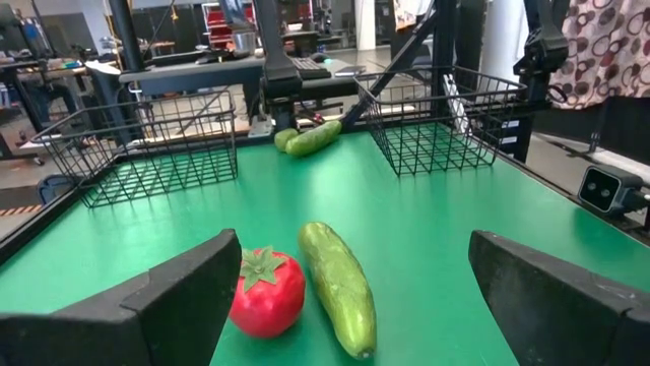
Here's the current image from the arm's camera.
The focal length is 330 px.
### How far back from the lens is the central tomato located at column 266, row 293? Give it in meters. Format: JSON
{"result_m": 0.252}

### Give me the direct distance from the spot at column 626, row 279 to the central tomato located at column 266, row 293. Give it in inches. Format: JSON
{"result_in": 12.8}

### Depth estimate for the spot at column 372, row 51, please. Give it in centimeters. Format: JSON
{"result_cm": 497.4}

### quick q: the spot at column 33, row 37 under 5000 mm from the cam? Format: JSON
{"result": true}

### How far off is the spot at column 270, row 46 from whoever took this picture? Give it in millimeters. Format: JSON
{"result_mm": 665}

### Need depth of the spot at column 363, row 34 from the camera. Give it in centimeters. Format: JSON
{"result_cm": 491.4}

